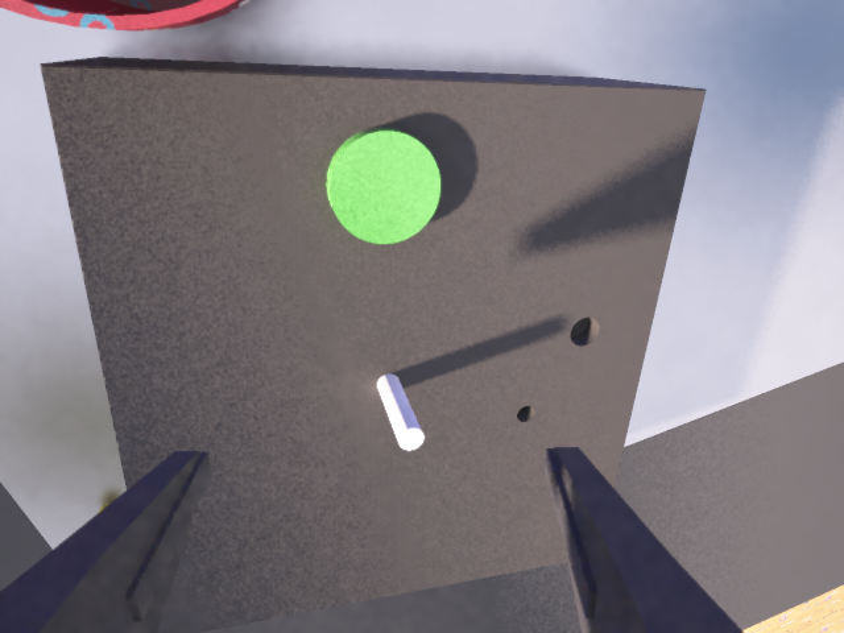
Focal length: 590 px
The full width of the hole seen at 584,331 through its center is 1.0 centimetres.
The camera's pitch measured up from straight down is 29°.
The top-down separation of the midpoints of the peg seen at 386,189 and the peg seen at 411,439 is 6.0 centimetres.
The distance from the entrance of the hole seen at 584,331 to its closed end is 0.7 centimetres.
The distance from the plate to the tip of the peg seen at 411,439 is 2.8 centimetres.
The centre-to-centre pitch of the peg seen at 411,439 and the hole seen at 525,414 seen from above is 5.0 centimetres.
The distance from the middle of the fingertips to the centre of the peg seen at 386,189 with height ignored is 4.3 centimetres.
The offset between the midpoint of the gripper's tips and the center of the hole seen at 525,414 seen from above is 7.1 centimetres.
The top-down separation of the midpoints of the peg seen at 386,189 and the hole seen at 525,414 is 9.1 centimetres.
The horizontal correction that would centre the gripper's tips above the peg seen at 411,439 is 2.3 centimetres.
